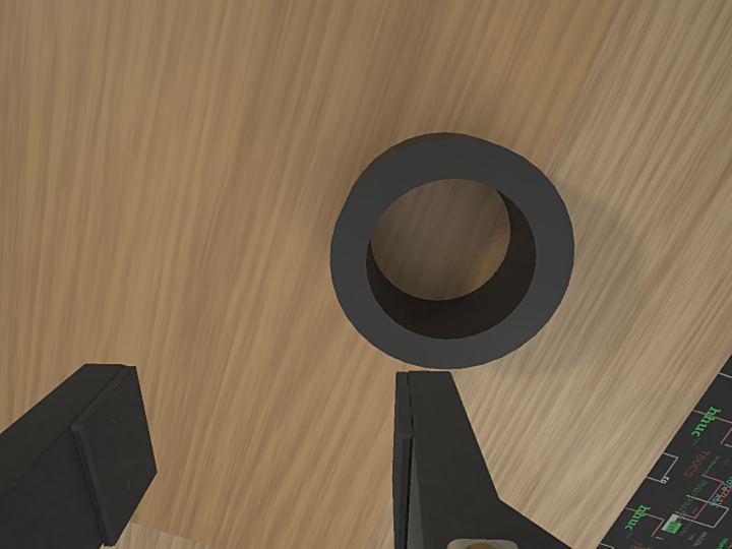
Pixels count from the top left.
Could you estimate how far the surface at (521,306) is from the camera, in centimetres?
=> 21.7
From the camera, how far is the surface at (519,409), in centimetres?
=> 29.2
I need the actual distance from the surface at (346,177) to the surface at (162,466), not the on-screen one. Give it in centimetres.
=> 23.4
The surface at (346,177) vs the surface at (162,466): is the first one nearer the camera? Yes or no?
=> Yes.
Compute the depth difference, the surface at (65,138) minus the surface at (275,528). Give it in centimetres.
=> -8.5
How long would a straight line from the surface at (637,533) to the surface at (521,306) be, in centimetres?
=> 150.4
